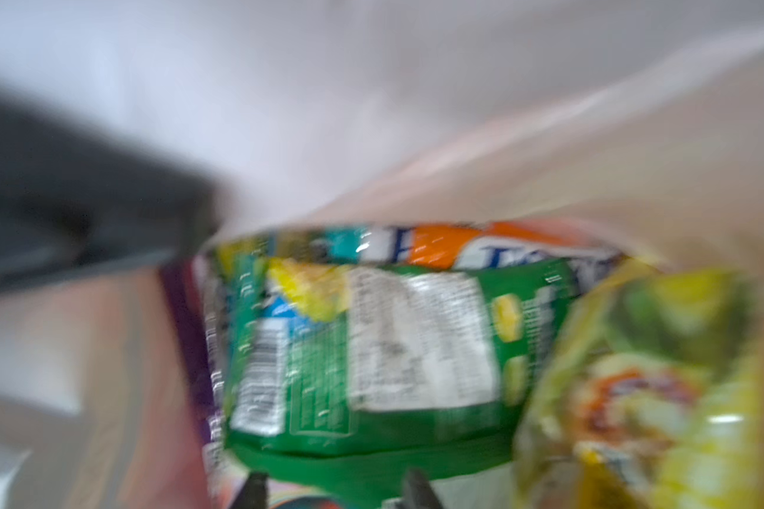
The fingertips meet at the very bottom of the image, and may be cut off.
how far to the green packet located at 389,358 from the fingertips The green packet located at 389,358 is 5.0 cm away.
